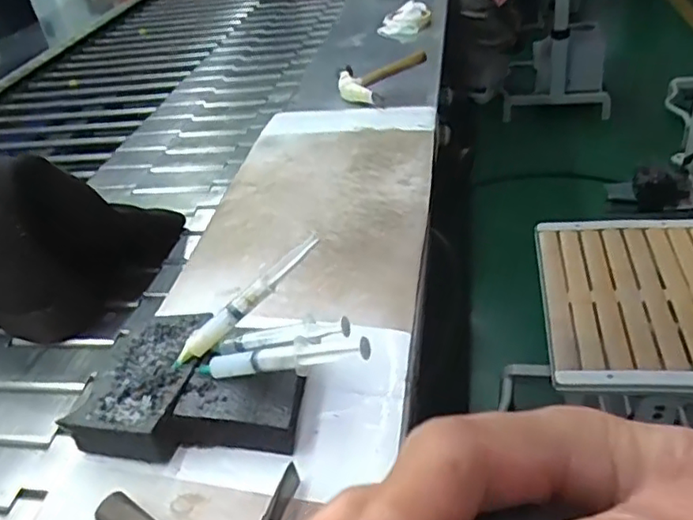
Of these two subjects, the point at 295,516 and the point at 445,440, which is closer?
the point at 445,440

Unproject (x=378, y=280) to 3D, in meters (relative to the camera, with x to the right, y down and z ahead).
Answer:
(0.031, 0.019, 0.609)

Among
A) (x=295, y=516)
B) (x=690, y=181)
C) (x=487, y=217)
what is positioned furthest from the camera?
(x=690, y=181)

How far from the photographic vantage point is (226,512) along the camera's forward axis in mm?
429

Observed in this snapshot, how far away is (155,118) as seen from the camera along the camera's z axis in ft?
3.904

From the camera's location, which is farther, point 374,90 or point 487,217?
point 487,217

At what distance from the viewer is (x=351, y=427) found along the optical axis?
1.560 feet

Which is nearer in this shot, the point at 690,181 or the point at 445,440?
the point at 445,440

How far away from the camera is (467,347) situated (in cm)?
140.4

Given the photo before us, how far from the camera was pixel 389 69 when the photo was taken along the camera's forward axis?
3.254ft

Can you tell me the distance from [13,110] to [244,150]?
0.650m

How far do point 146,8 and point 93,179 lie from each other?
114.9cm

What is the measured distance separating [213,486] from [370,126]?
582 mm

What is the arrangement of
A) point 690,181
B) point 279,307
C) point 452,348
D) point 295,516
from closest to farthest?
point 295,516 < point 279,307 < point 452,348 < point 690,181

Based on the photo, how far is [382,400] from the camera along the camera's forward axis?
1.615 feet

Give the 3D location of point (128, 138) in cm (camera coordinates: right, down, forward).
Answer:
(-39.1, -21.8, 113.7)

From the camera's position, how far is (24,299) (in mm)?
658

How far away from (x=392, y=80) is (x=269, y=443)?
67.9cm

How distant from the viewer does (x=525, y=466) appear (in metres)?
0.134

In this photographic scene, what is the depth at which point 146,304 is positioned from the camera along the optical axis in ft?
2.376

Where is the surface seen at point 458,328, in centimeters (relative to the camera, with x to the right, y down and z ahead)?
(24.8, 15.1, 140.1)

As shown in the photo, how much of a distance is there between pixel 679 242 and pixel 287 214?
0.692 m

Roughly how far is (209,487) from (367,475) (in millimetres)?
111
